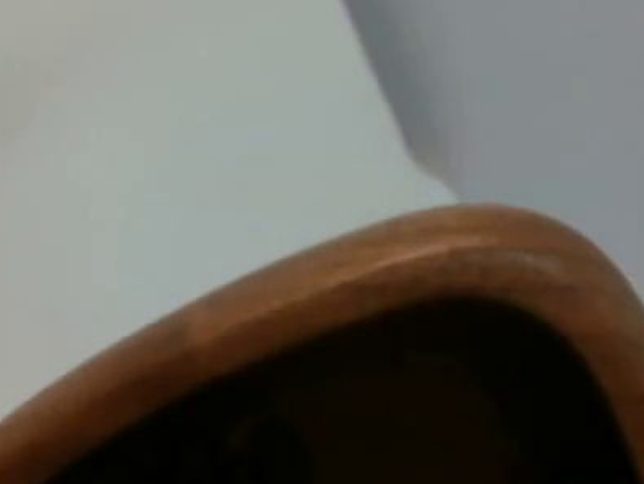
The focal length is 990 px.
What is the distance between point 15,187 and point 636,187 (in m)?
0.36

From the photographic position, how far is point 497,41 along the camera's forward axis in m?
0.57

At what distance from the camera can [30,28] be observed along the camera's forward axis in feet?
1.34

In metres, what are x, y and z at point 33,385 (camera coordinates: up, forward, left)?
(-0.058, 0.393, 0.116)

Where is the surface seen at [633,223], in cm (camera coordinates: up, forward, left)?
(1.1, 60.0, -18.4)

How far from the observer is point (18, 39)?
1.327ft

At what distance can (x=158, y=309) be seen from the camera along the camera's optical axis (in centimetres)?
44.8

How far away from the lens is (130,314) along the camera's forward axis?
43.5 centimetres

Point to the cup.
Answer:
(404, 314)

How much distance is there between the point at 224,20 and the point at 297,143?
0.08 meters

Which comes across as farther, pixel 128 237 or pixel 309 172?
pixel 309 172

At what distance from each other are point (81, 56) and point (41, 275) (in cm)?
9.9

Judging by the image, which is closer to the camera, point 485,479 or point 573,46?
point 485,479

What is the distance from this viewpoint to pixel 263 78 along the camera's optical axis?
0.52 metres

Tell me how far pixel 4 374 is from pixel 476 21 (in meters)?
0.34

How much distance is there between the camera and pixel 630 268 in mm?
620

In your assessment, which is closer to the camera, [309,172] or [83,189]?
[83,189]

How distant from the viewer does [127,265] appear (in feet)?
1.44
